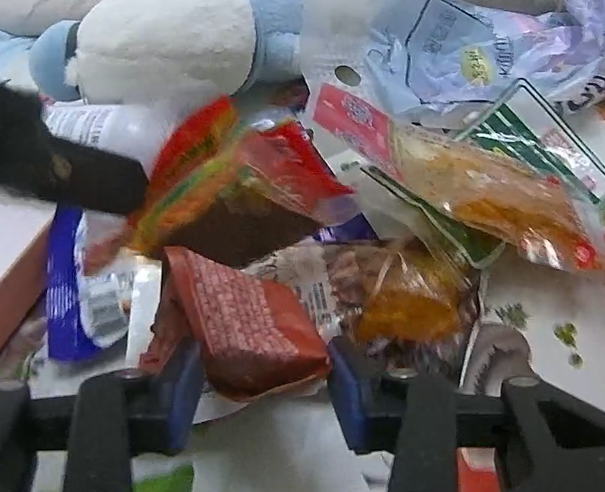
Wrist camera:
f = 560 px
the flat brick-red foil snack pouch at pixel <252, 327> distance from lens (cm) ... 14
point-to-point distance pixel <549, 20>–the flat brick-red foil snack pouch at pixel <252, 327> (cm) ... 45
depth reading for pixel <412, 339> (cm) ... 22
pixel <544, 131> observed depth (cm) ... 34
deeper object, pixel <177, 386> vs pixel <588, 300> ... pixel <588, 300>
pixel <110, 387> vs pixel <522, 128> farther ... pixel <522, 128>
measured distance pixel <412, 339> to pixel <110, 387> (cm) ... 16
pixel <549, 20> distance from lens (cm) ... 44
